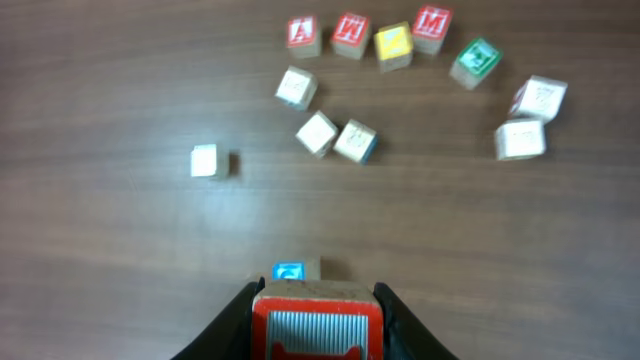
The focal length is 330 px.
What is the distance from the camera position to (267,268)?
0.36 metres

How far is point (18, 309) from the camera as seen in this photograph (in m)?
0.44

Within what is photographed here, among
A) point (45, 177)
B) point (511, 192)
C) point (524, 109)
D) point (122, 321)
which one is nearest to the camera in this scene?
point (524, 109)

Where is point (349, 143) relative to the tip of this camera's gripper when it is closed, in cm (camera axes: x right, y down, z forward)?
(3.3, -7.0, 22.9)

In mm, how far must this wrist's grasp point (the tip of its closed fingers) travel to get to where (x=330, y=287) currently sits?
11

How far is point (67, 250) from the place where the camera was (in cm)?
43.3

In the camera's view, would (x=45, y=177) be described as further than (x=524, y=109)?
Yes

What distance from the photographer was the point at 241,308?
74 mm

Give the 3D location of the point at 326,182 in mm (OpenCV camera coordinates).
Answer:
(11, 4, 357)

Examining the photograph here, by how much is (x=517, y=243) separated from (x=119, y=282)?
1.507ft

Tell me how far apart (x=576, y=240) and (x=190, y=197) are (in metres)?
0.41

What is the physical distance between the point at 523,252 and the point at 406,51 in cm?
22.4

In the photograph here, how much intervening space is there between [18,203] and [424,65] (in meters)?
0.58

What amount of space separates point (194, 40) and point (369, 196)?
0.978 feet

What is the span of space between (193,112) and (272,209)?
16.1cm

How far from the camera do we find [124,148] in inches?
16.73

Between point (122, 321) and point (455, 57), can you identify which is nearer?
point (455, 57)

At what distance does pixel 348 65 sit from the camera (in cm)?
36.2

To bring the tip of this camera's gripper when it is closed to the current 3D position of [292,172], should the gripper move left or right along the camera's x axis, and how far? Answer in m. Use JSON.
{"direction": "left", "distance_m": 0.027}

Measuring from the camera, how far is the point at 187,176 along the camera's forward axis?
399mm

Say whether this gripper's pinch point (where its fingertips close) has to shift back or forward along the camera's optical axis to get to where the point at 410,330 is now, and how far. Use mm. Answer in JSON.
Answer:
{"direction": "back", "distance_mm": 30}

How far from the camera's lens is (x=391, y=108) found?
34.7 centimetres

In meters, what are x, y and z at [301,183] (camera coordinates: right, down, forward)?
(-0.017, 0.005, 0.364)

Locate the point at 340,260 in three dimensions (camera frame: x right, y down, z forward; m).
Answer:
(0.025, 0.087, 0.346)

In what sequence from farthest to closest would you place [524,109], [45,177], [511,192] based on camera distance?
[45,177], [511,192], [524,109]

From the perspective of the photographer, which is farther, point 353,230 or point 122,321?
point 122,321

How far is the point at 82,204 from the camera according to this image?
43.4 centimetres
